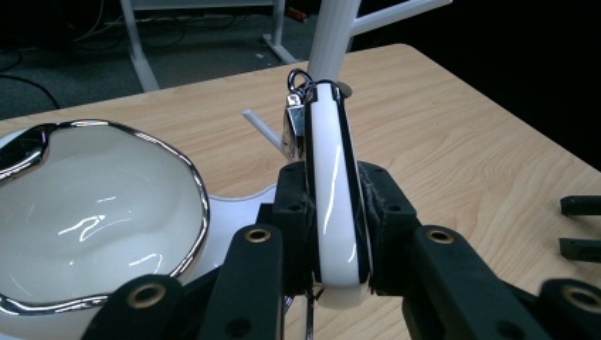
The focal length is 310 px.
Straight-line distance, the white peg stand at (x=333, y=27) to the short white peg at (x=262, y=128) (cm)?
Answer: Looks like 9.5 cm.
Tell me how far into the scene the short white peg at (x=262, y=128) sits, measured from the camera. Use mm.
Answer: The camera is 234 mm from the short white peg at (x=262, y=128).
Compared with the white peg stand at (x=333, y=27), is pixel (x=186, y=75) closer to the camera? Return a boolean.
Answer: False
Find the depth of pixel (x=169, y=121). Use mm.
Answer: It's roughly 367 mm from the lens.
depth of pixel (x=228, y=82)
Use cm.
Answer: About 43.7 cm.
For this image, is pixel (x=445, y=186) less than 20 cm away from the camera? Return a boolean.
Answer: False
